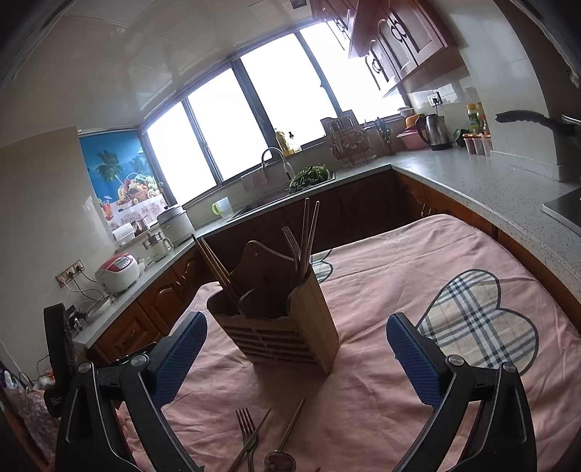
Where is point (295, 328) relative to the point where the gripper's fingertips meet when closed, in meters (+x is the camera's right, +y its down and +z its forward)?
(-0.001, 0.050, 0.105)

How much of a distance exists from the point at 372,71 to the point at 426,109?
0.512m

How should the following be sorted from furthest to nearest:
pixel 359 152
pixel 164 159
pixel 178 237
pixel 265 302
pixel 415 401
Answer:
pixel 164 159, pixel 178 237, pixel 359 152, pixel 265 302, pixel 415 401

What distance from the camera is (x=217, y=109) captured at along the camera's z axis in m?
1.829

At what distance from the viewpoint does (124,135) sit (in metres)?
1.679

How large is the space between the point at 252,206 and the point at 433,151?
141.9 cm

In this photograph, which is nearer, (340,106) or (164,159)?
(340,106)

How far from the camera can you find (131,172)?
69.36 inches

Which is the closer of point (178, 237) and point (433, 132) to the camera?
point (433, 132)

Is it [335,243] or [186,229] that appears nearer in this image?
[335,243]

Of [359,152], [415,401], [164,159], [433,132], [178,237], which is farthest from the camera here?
[164,159]

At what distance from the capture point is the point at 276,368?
0.310 m

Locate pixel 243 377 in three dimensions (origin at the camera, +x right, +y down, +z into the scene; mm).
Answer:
(-84, 208, 314)

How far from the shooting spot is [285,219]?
1.403 meters

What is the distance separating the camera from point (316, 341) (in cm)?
25.3

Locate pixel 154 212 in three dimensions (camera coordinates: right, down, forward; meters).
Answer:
(-1.491, -0.392, 2.018)

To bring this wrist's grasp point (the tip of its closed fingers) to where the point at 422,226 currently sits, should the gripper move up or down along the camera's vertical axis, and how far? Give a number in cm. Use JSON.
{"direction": "up", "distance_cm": 9.3}

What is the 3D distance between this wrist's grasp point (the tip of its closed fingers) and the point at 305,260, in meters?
0.131

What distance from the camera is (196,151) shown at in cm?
204.1

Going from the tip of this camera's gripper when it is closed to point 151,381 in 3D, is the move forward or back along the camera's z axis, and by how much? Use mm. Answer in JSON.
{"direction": "back", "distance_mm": 71}

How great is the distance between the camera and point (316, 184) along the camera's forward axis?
1.348m

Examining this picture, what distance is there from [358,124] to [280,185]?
0.821 metres

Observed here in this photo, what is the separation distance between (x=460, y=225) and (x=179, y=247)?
169.3cm

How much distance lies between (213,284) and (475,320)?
2.323 feet

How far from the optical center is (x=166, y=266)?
1249 mm

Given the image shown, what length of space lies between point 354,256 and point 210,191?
2.040m

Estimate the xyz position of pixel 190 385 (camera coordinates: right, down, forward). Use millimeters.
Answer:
(-193, 249, 322)
